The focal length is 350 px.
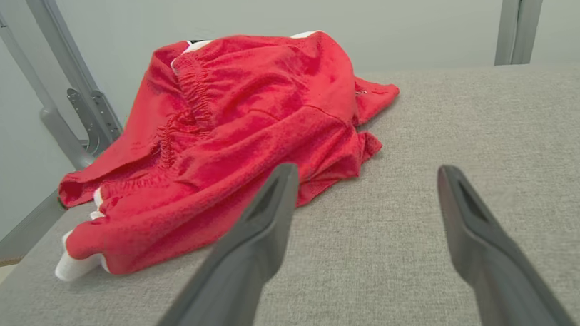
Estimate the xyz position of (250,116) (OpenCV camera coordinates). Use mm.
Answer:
(-27, -33, 252)

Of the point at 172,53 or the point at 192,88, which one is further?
the point at 172,53

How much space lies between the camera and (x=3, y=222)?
2.572ft

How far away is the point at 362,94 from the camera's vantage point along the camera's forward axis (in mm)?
355

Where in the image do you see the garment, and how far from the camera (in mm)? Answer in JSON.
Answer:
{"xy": [233, 133], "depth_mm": 250}

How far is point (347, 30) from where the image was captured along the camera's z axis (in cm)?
72.2

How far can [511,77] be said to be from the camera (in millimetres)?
365

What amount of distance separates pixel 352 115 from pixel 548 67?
0.291 m

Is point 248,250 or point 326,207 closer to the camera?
point 248,250

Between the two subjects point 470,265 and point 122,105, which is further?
point 122,105

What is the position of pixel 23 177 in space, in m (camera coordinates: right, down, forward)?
(-0.556, 0.031, 0.826)

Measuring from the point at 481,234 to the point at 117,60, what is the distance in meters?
1.002

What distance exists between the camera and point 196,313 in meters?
0.066

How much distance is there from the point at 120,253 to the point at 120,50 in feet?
2.628

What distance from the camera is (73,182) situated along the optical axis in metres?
0.373

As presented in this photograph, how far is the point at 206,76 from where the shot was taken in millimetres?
287

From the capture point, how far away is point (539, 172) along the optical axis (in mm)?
228

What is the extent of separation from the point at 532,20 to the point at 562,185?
0.572 meters
